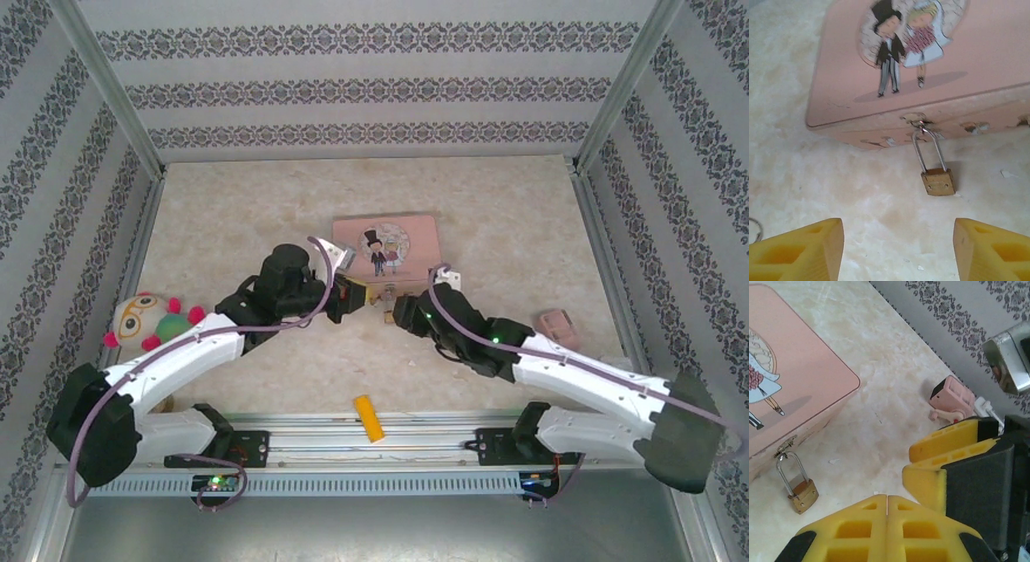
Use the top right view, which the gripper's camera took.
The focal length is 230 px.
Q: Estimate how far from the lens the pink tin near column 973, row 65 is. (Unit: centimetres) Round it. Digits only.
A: 17
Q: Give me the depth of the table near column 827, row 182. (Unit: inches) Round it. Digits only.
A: 13
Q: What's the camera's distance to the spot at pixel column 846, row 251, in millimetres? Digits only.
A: 274
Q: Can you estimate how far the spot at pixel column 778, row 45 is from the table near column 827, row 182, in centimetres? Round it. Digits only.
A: 38
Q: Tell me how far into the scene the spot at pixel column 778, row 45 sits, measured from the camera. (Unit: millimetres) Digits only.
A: 528
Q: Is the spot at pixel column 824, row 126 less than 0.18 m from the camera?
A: nope
